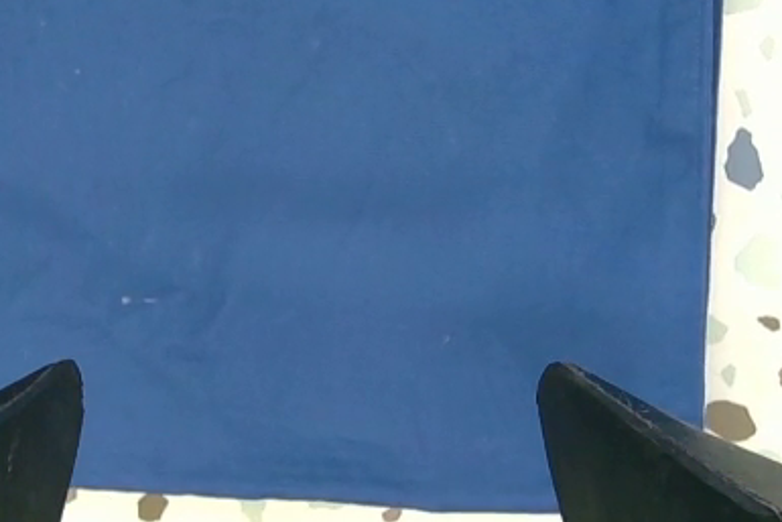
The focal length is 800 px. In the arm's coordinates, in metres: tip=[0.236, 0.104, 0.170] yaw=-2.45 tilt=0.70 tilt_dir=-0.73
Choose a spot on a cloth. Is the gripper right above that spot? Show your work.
Cloth: at (289, 110)
Going straight down, the gripper lands at: (365, 259)
Gap right in the image: about -0.029 m
Gap up in the image: about 0.055 m
Image right, in the arm's axes = (cos(yaw), sin(yaw)) = (cos(-2.45), sin(-2.45)) = (-0.770, -0.638)
Image up, in the arm's axes = (-sin(yaw), cos(yaw)) = (0.638, -0.770)
Move = gap right * image right + gap up * image up = -0.029 * (-0.770, -0.638) + 0.055 * (0.638, -0.770) = (0.057, -0.024) m
Goal = tip + move = (0.236, 0.104) + (0.057, -0.024) = (0.293, 0.080) m
Distance to move = sqrt(0.057^2 + (-0.024)^2) = 0.062 m
Lined up (within 0.02 m)? 0.062 >= 0.02, so no
